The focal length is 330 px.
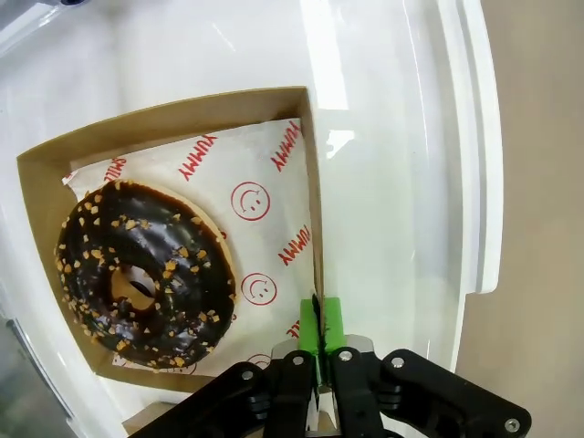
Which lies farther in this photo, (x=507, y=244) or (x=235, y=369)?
(x=507, y=244)

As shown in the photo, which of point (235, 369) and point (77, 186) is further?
point (77, 186)

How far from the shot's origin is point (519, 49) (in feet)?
0.40

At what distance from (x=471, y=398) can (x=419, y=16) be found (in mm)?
143

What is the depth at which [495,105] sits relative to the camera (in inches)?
4.26

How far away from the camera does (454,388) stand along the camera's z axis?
8.2 centimetres

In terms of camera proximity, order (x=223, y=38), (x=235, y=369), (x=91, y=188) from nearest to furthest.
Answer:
(x=235, y=369) < (x=223, y=38) < (x=91, y=188)

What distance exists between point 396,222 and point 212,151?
8.9cm

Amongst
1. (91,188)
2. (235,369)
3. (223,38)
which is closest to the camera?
(235,369)

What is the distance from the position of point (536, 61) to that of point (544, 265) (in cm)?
11.6

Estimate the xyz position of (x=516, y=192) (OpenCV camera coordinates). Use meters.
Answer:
(0.116, -0.016, 0.143)

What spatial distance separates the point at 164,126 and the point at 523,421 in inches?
6.45

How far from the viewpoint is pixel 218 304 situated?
0.14m

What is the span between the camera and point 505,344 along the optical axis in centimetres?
17.2

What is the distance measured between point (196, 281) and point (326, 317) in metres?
0.05

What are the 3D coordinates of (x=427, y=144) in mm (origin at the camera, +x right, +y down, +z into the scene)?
(60, -35, 134)

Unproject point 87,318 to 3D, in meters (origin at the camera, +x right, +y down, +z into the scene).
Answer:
(-0.098, 0.045, 0.134)

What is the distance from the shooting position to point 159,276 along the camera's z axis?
129mm

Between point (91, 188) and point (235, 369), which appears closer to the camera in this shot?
point (235, 369)

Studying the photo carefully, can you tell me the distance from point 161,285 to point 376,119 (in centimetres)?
11.4

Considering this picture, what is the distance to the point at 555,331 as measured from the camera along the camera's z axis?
169mm

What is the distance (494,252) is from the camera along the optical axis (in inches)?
4.98

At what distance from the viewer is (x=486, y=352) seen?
0.17 metres
